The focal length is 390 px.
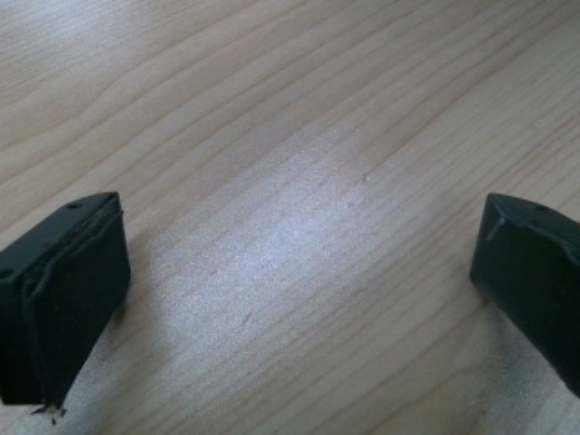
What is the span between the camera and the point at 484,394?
0.10m

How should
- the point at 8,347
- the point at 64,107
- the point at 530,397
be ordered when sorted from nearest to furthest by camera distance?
the point at 8,347, the point at 530,397, the point at 64,107

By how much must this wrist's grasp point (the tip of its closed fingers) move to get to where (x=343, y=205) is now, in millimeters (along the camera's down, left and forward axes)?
(-5, -9, 0)

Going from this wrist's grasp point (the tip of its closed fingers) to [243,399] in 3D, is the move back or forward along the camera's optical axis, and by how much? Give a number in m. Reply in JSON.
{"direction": "back", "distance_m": 0.021}

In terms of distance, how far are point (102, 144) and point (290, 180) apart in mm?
58

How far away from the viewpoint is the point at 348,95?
0.419ft

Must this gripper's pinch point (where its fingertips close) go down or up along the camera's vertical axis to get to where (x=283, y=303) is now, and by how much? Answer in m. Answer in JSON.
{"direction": "down", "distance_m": 0.020}

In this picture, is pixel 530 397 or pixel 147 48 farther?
pixel 147 48

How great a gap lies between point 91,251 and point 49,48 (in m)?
0.10

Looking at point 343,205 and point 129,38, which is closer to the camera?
point 343,205

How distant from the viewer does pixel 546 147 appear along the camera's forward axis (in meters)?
0.12

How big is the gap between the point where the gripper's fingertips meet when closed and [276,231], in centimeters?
1.0

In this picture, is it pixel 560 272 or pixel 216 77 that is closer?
pixel 560 272

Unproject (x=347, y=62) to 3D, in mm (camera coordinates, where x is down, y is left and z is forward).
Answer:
(-52, -19, 133)

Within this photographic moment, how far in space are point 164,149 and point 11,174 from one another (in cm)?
4.4

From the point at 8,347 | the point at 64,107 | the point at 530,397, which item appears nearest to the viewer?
the point at 8,347

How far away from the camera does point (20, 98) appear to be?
12.1 centimetres

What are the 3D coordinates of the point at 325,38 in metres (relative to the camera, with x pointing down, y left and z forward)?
(-0.062, -0.012, 0.137)

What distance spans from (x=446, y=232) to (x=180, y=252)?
0.07 meters

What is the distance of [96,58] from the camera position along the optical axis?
0.13 m

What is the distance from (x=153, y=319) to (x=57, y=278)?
0.04m

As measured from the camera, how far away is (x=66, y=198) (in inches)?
4.27

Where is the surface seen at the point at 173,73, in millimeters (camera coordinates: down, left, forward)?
(-47, 38, 128)

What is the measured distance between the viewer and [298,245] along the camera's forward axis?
0.350 feet

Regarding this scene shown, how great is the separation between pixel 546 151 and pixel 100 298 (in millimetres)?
131

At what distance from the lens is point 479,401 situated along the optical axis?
0.09m

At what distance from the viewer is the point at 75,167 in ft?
0.37
